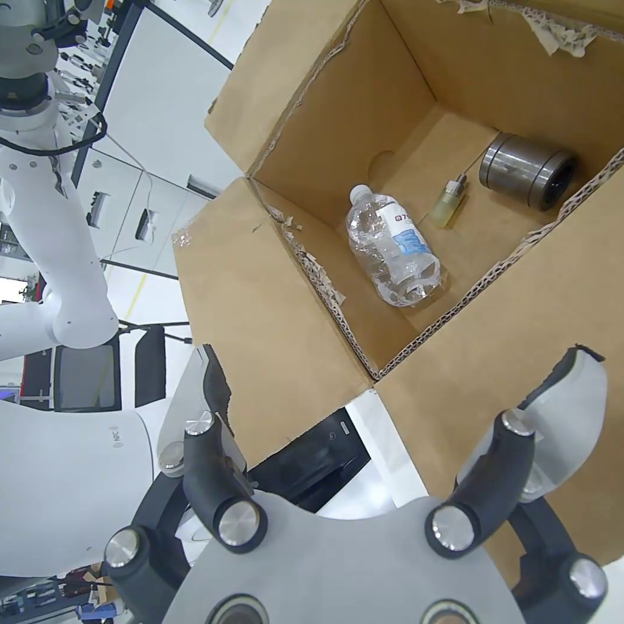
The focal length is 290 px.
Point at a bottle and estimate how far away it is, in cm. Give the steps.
Location: (393, 254)
Edges: (358, 262), (415, 227)
Span in the image = sqrt((415 - 358)^2 + (262 - 227)^2) = 67 px
Actual span ≈ 8.1 cm
Depth = focal length * actual span / span in the image = 290 * 8.1 / 67 = 35.1 cm
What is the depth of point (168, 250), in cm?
98.0
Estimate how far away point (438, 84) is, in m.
0.33
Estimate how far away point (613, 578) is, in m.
0.22
